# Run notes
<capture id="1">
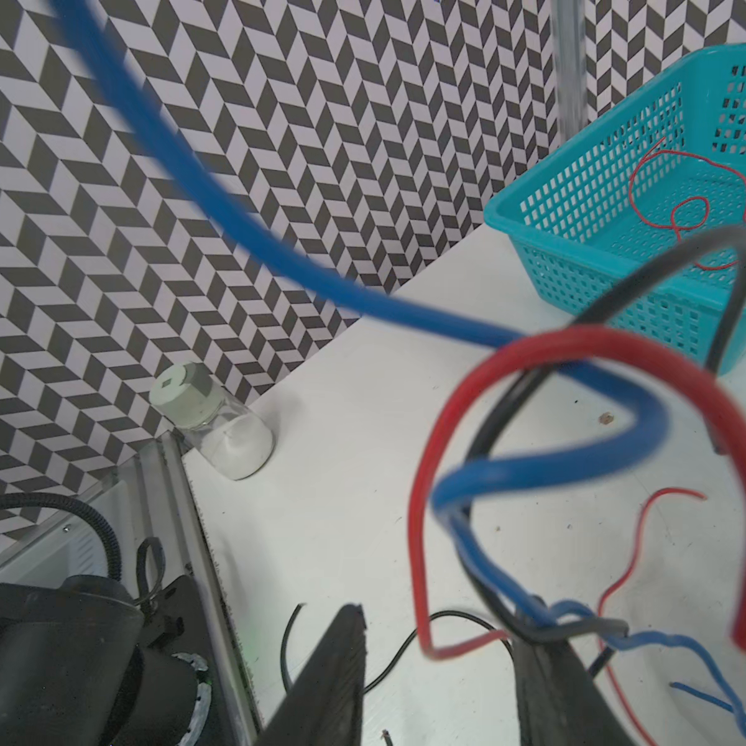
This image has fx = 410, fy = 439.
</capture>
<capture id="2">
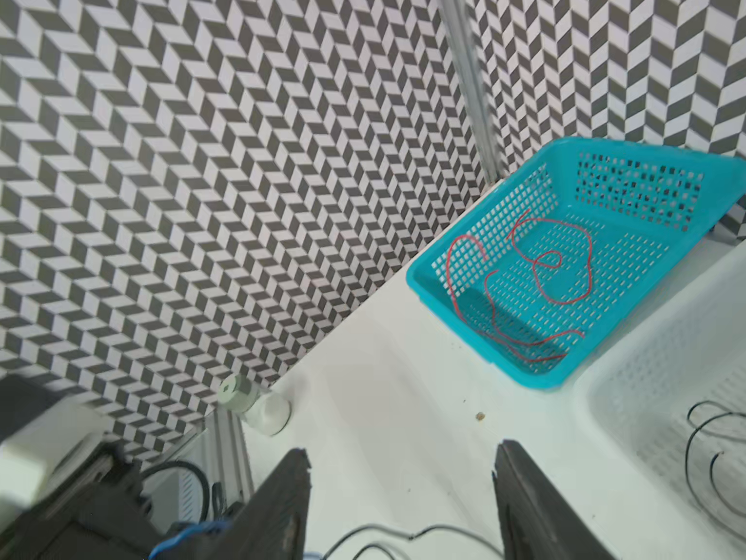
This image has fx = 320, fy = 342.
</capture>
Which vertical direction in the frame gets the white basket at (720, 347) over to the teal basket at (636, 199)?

up

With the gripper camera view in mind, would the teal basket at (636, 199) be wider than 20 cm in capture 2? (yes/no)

yes

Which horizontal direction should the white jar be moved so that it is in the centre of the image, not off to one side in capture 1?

right

